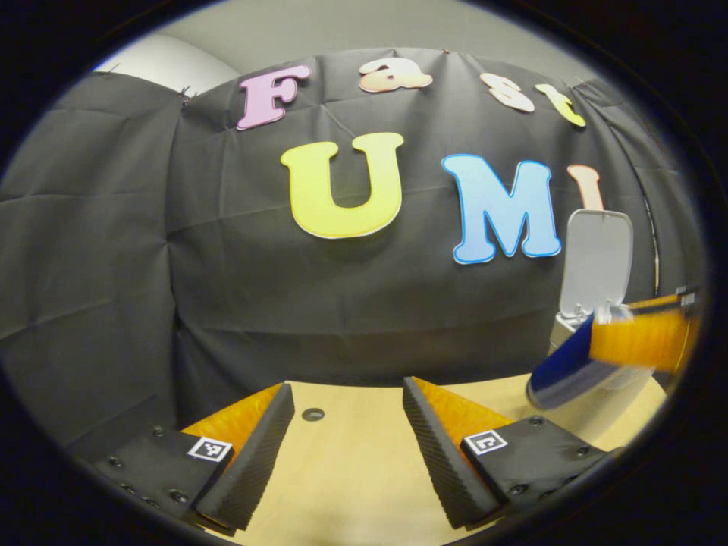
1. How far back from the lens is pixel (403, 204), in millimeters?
633
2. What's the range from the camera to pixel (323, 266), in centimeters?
65.1
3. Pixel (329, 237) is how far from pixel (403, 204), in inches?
8.9
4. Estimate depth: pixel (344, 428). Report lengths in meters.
0.481
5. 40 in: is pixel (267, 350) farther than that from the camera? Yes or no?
no
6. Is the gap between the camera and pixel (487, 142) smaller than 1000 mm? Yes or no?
yes
